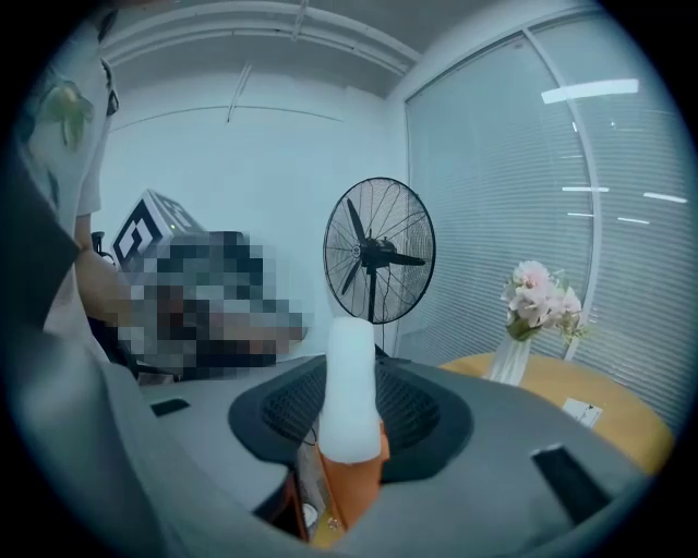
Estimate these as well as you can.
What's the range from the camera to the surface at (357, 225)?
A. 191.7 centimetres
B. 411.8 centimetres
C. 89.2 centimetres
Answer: C. 89.2 centimetres
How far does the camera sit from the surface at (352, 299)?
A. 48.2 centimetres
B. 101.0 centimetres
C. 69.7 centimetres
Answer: B. 101.0 centimetres
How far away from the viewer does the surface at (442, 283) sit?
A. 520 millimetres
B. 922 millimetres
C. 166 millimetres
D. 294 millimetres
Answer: B. 922 millimetres
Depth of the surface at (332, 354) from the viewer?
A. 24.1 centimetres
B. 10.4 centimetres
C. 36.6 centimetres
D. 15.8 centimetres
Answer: B. 10.4 centimetres
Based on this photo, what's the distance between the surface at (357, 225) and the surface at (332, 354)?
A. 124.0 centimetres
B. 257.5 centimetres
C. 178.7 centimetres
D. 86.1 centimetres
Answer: D. 86.1 centimetres
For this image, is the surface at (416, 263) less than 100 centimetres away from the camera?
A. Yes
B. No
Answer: A. Yes
